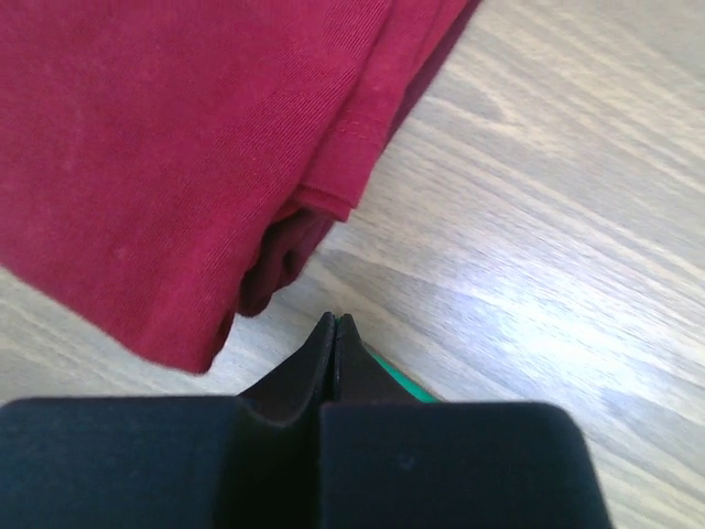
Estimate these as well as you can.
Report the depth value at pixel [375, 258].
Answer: Roughly 0.156 meters from the viewpoint.
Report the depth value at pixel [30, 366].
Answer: Roughly 0.163 meters from the viewpoint.
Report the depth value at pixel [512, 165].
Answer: Roughly 0.151 meters from the viewpoint.
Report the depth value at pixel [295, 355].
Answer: Roughly 0.105 meters from the viewpoint.
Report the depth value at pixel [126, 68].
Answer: Roughly 0.105 meters from the viewpoint.
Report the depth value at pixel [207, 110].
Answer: Roughly 0.105 meters from the viewpoint.
